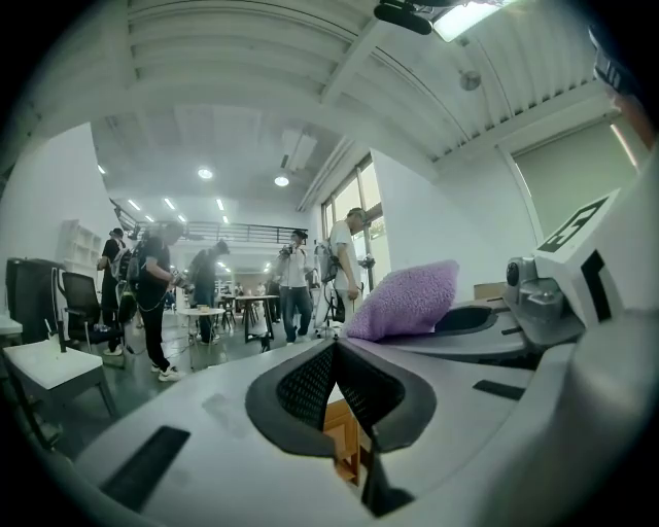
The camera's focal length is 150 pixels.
> what is distance of the point at x=403, y=226 to the camera
Answer in m.
2.55 metres
> please estimate depth for the point at x=245, y=278
Answer in m.
4.87 metres
> Length of the straight line joining the point at x=239, y=201 and the point at x=379, y=275? Answer in m.
5.59 metres
> Can you tell how far the point at x=465, y=230 is from the camera? Answer in m.
1.63 metres
> What distance separates the point at x=379, y=275 from the camera? Answer in m.
3.44 metres
> Next, the distance between the point at x=465, y=230 and the point at x=403, y=226. Answer in m.
1.06 metres
